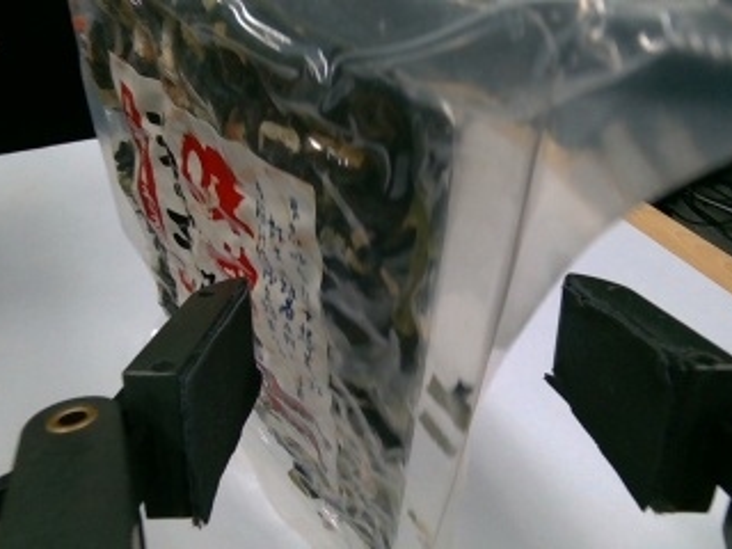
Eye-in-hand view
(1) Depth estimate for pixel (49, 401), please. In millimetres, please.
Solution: roughly 278 mm
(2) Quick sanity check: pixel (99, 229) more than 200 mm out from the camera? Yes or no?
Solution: yes
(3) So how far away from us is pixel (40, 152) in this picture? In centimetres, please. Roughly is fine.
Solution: roughly 47 cm
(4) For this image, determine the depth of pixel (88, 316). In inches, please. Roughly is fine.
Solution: roughly 13 in
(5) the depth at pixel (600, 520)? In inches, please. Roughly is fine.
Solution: roughly 10 in
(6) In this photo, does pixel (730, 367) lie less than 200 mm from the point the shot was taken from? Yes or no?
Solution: yes
